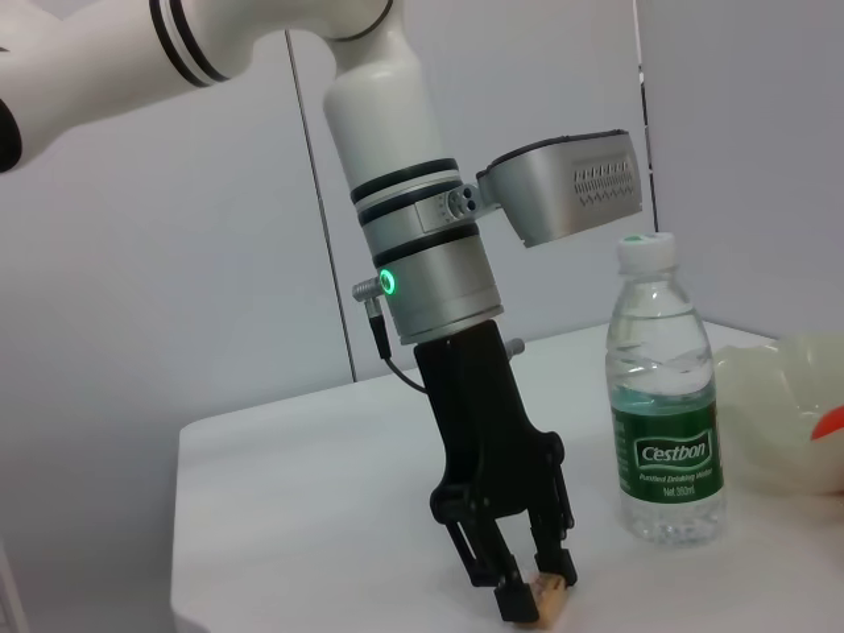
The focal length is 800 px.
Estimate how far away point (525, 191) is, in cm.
37.7
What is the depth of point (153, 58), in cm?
41.4
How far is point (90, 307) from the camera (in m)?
0.825
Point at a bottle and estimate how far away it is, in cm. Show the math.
Location: (661, 381)
Edges: (647, 235), (675, 545)
Span in the image = √((675 − 647)² + (545 − 235)²) = 311 px
Physical span ≈ 18.0 cm
Depth = focal length × physical span ÷ span in the image = 800 × 18.0 ÷ 311 = 46.3 cm
